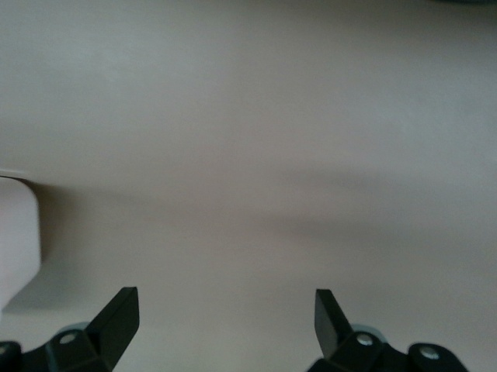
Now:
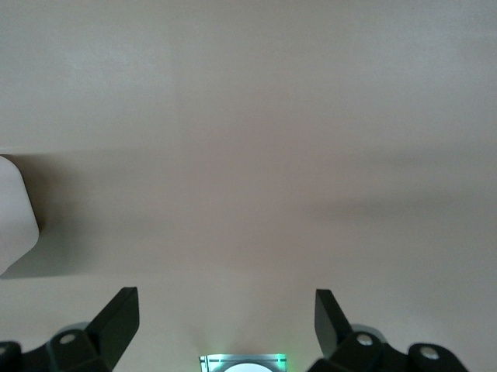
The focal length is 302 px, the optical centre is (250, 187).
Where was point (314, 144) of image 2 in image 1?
[345, 230]
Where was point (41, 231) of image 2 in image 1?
[44, 263]
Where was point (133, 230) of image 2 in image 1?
[145, 278]
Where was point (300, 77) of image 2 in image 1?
[347, 169]
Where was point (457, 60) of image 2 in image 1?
[485, 183]
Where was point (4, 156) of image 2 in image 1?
[25, 181]
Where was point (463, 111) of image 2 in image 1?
[481, 227]
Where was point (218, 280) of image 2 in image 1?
[220, 341]
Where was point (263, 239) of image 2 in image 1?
[275, 309]
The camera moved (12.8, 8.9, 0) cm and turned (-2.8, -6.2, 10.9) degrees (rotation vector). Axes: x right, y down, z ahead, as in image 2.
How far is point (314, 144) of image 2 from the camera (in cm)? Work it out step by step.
In image 1: (345, 230)
Lens distortion: small
Without the rotation = (345, 230) rotated by (2.8, 6.2, -10.9) degrees = (387, 194)
Disparity in x = 387 − 314 = 73 px
Pixels from centre = 387 − 250 = 137 px
Depth = (focal length × move right − pixels from centre × move ahead) ÷ disparity = (302 × 12.8 − 137 × 0) ÷ 73 = (3865.6 − 0) ÷ 73 = 3865.6 ÷ 73 = 53.0 cm
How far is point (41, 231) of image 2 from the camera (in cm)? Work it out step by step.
In image 1: (44, 263)
Lens distortion: small
Without the rotation = (44, 263) rotated by (2.8, 6.2, -10.9) degrees = (106, 275)
Disparity in x = 106 − 41 = 65 px
Pixels from centre = 106 − 250 = -144 px
Depth = (focal length × move right − pixels from centre × move ahead) ÷ disparity = (302 × 12.8 − (-144) × 0) ÷ 65 = (3865.6 − 0) ÷ 65 = 3865.6 ÷ 65 = 59.5 cm
